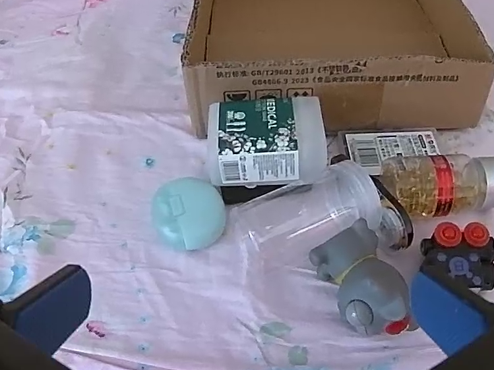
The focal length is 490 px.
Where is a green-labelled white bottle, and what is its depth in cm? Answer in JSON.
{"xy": [268, 140], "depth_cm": 33.7}
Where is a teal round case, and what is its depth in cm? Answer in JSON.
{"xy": [186, 214], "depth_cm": 33.3}
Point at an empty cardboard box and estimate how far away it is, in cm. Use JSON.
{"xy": [337, 101], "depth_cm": 38.0}
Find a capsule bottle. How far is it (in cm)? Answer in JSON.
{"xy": [442, 186], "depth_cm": 32.1}
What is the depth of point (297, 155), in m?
0.33
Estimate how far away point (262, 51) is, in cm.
47.1
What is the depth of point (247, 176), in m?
0.34
